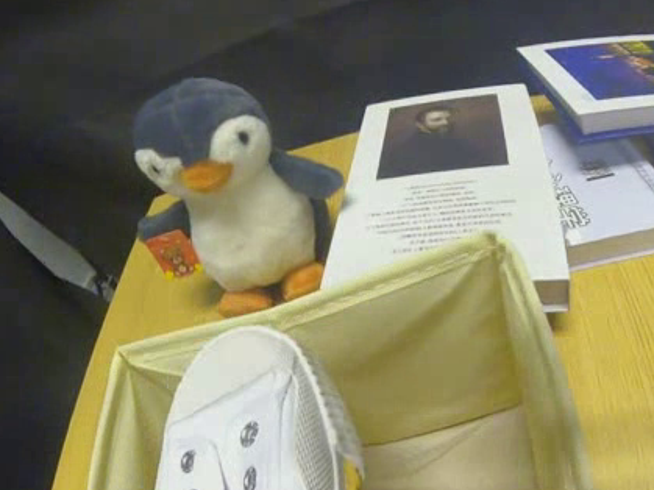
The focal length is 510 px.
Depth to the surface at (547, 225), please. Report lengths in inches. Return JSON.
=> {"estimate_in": 12.7}
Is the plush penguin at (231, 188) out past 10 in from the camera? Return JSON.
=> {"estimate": true}
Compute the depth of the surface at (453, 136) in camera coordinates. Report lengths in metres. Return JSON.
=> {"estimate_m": 0.440}
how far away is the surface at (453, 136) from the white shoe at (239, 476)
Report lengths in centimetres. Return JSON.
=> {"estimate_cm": 38.6}
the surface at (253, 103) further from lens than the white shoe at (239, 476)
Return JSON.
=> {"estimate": true}
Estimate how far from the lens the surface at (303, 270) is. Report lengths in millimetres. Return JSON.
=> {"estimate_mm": 440}
